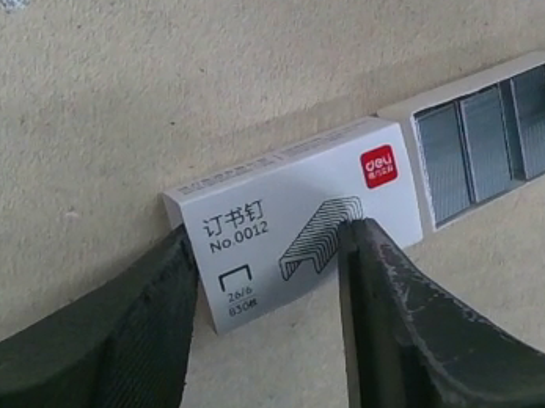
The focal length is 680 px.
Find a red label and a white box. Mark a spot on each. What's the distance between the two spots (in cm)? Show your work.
Red label: pixel (376, 160), depth: about 15.2 cm
White box: pixel (261, 215), depth: about 14.1 cm
Difference in the image plane: about 2.7 cm
Depth difference = 15.2 - 14.1 = 1.1 cm
Straight-line distance = sqrt(difference in the image plane^2 + depth difference^2) = sqrt(2.7^2 + 1.1^2) = 2.9 cm
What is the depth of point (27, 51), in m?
0.131
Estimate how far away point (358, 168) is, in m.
0.150
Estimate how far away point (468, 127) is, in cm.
16.3
